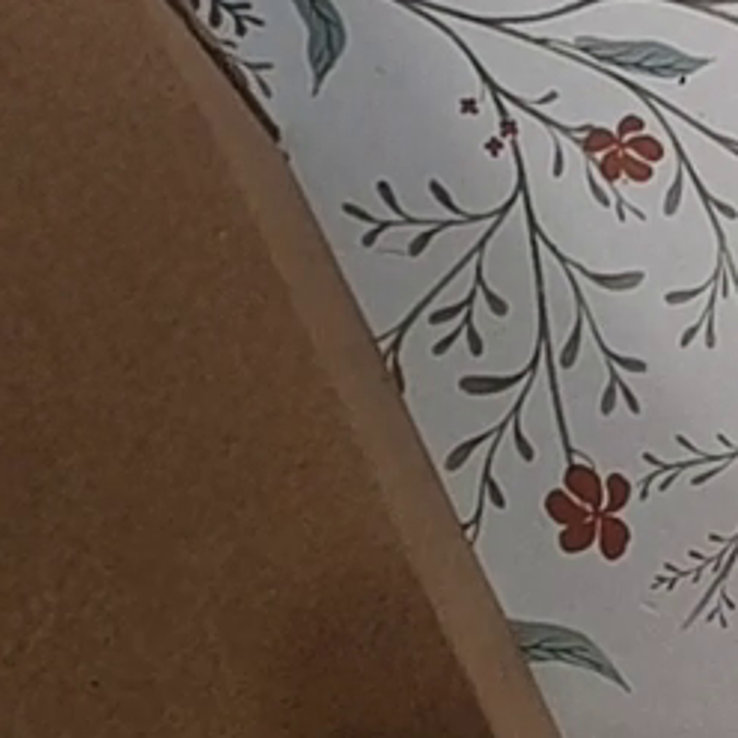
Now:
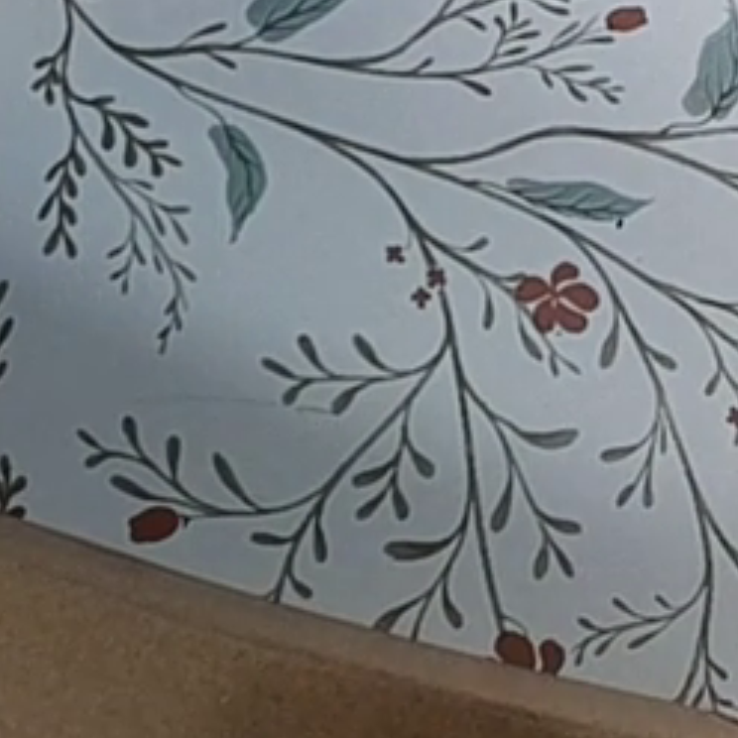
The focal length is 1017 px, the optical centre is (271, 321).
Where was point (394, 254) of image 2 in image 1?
[468, 106]
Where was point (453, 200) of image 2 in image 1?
[524, 57]
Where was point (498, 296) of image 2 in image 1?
[567, 146]
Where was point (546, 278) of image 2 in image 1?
[612, 130]
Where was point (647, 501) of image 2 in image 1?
[709, 342]
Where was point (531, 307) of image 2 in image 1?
[598, 157]
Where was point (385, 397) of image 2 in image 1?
[460, 239]
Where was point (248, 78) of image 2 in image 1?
out of view
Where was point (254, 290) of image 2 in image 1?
[335, 139]
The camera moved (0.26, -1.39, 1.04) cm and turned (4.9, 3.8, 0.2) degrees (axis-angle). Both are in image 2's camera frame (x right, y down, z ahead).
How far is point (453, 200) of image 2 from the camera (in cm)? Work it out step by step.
In image 1: (524, 57)
Lens distortion: too large to triangulate
Depth by eye ≈ 20.5 cm
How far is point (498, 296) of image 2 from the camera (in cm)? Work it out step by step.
In image 1: (567, 146)
Lens distortion: too large to triangulate
Depth by eye ≈ 19.8 cm
